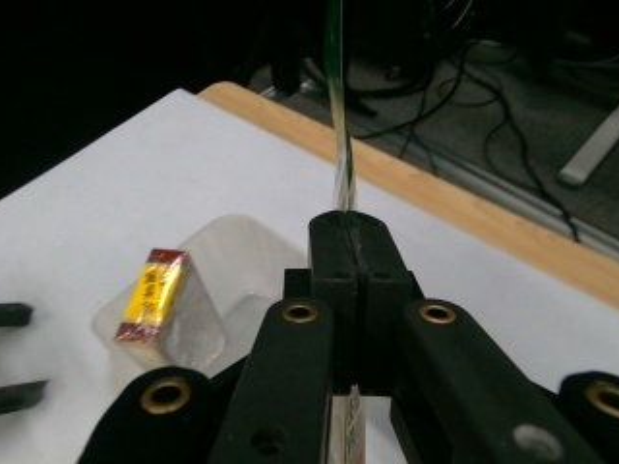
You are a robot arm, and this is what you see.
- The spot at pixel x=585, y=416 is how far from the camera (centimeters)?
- The camera is 5.5cm from the spot at pixel x=585, y=416.
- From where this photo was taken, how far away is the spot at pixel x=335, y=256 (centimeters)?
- The spot at pixel x=335, y=256 sits about 9.1cm away.
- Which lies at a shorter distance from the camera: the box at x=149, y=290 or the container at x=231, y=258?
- Looks like the box.
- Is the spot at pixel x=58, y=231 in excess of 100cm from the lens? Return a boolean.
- False
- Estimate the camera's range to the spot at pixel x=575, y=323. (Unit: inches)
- That's 12.8in.
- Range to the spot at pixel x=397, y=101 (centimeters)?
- The depth is 160.0cm.
